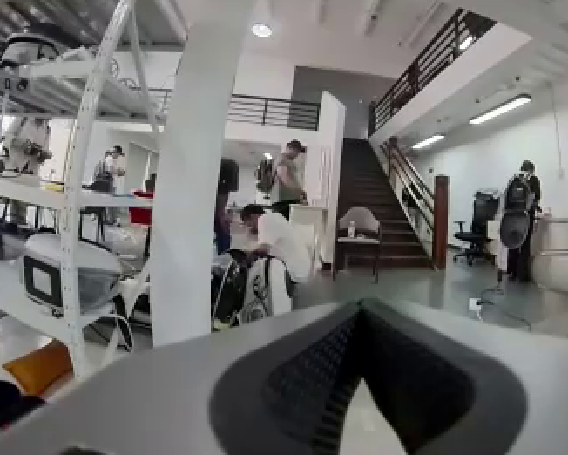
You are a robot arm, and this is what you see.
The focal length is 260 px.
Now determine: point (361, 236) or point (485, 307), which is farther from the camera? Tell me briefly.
Point (361, 236), by depth.
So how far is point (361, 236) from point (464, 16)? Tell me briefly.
Roughly 324 centimetres in a straight line.
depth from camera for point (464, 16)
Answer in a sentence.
Its depth is about 218 centimetres.
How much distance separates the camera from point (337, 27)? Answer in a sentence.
Point (337, 27) sits about 517 centimetres away.
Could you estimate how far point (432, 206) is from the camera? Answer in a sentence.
The depth is 315 centimetres.
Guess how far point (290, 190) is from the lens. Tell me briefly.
306 centimetres.
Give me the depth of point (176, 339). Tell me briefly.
Somewhere near 116 centimetres.
